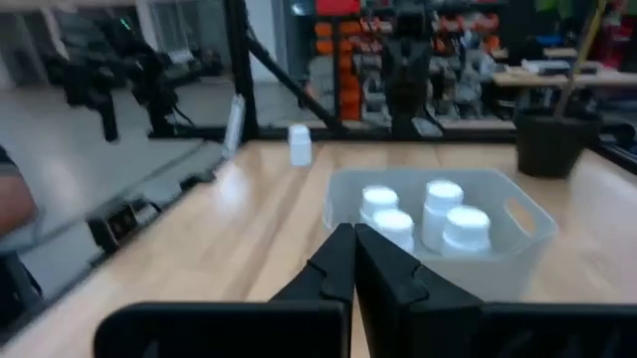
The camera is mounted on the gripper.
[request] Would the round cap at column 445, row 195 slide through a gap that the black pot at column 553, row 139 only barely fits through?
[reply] yes
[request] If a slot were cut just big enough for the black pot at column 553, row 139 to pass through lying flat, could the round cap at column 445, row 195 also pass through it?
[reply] yes
